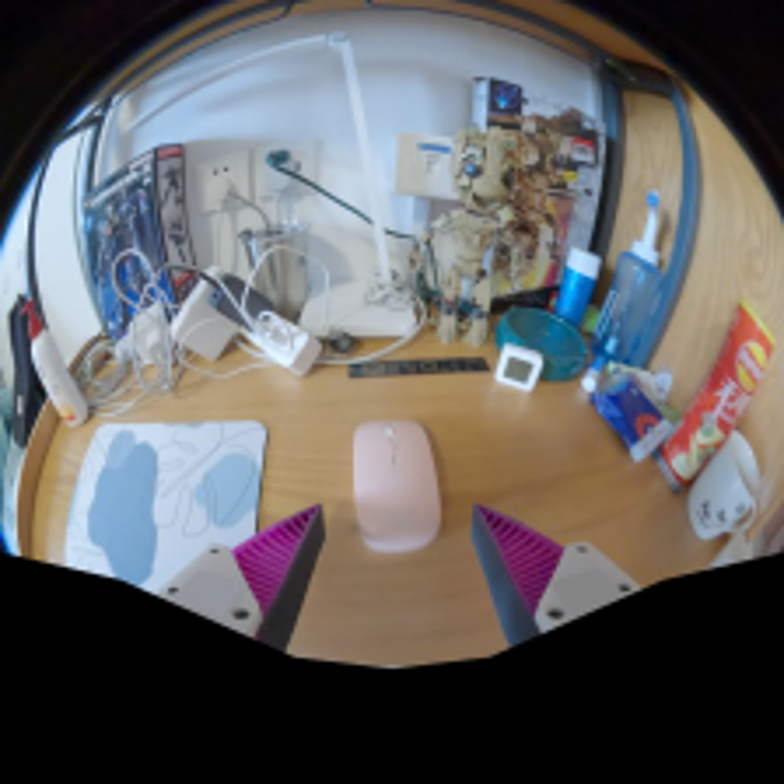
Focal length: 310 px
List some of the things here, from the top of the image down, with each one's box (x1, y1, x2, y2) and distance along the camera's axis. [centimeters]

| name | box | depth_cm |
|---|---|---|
| white desk lamp | [130, 32, 413, 336] | 39.0 |
| blue cylindrical bottle | [581, 192, 662, 392] | 27.9 |
| blue cylindrical bottle | [556, 248, 602, 329] | 33.0 |
| white power adapter | [172, 266, 242, 360] | 29.8 |
| white power adapter | [116, 301, 168, 364] | 30.9 |
| teal glass bowl | [497, 308, 588, 382] | 37.6 |
| white power strip | [245, 312, 322, 374] | 30.2 |
| white digital thermometer | [494, 343, 542, 392] | 30.7 |
| black ruler | [350, 357, 490, 378] | 34.3 |
| pink computer mouse | [354, 420, 441, 553] | 23.4 |

